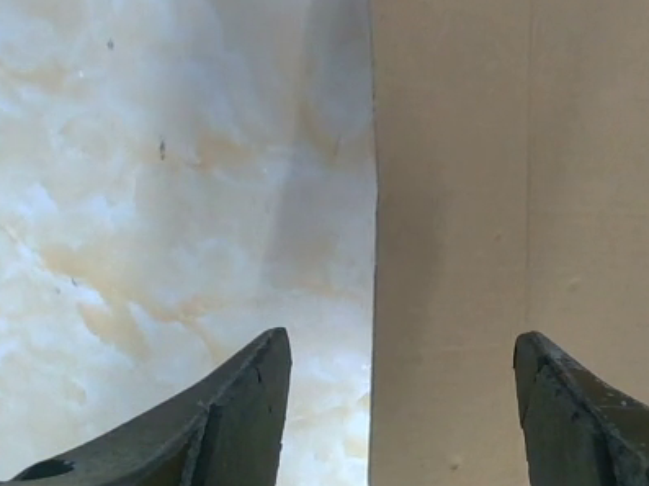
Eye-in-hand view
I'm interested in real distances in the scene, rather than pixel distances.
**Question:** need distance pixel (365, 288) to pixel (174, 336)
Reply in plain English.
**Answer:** Just about 0.070 metres.

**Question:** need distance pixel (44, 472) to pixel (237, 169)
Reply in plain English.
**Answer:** Just about 0.149 metres.

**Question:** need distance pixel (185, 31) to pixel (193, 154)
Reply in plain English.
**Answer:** Just about 0.038 metres.

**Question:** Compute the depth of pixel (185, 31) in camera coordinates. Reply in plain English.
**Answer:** The depth is 0.205 metres.

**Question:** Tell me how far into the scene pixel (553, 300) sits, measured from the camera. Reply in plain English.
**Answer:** Pixel (553, 300) sits about 0.186 metres away.

